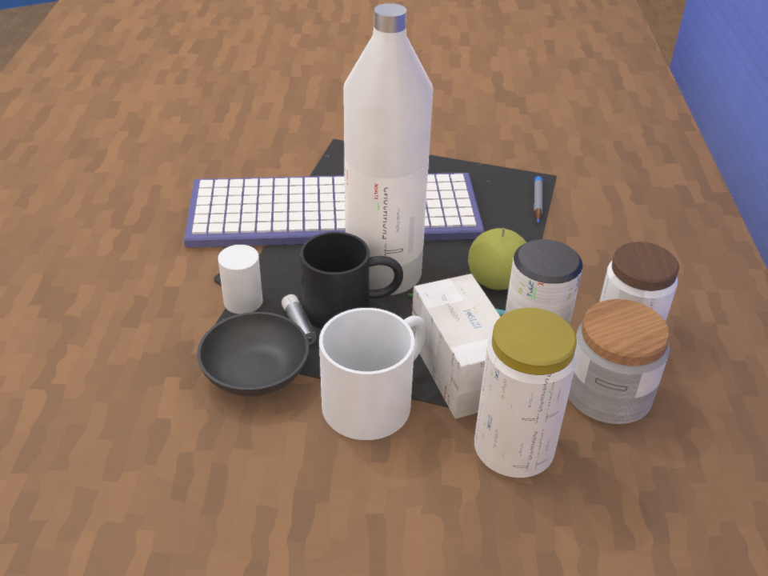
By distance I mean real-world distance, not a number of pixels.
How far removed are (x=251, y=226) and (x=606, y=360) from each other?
18.00 inches

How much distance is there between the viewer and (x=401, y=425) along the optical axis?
32.06 inches

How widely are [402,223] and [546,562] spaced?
369mm

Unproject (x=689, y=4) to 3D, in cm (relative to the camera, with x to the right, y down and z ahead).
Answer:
(59.3, -55.1, 167.0)

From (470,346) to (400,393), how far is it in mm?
79

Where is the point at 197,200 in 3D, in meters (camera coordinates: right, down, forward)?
(-0.232, -0.109, 1.065)

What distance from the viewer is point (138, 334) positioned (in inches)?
35.77

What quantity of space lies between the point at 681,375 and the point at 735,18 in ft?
2.71

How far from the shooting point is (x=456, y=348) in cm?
79.6

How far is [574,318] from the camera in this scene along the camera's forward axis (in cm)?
94.1

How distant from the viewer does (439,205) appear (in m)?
1.07

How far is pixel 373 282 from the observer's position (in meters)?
0.95

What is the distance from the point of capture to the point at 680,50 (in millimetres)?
1713

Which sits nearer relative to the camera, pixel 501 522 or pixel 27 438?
pixel 501 522

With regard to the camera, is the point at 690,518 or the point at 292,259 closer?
the point at 690,518

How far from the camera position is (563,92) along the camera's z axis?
4.396ft

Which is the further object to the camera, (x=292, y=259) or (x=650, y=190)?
(x=650, y=190)

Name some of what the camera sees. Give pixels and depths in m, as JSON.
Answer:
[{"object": "pen", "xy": [538, 198], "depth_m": 1.096}, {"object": "battery", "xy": [298, 316], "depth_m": 0.905}]
